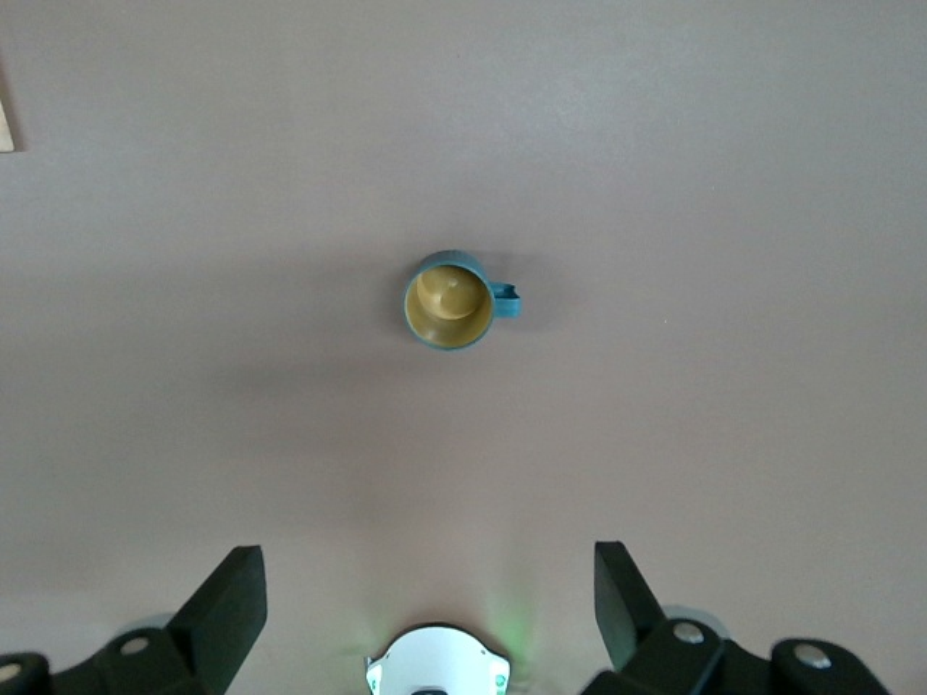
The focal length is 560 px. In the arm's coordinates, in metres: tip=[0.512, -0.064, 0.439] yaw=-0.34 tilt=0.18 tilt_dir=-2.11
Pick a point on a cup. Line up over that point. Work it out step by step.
Cup: at (452, 304)
Where the gripper would land: (467, 285)
Offset right in the picture ≈ -0.016 m
Offset up in the picture ≈ -0.021 m
Picture right, in the arm's axes = (cos(yaw), sin(yaw)) = (cos(-0.34), sin(-0.34)) = (0.943, -0.333)
Picture up, in the arm's axes = (-sin(yaw), cos(yaw)) = (0.333, 0.943)
Move = offset right × picture right + offset up × picture up = -0.016 × (0.943, -0.333) + (-0.021) × (0.333, 0.943) = (-0.022, -0.014) m
Goal = tip + move = (0.512, -0.064) + (-0.022, -0.014) = (0.490, -0.078) m
Distance to move = √((-0.022)² + (-0.014)²) = 0.026 m
Lined up before moving (within 0.02 m)? 0.026 ≥ 0.02, so no
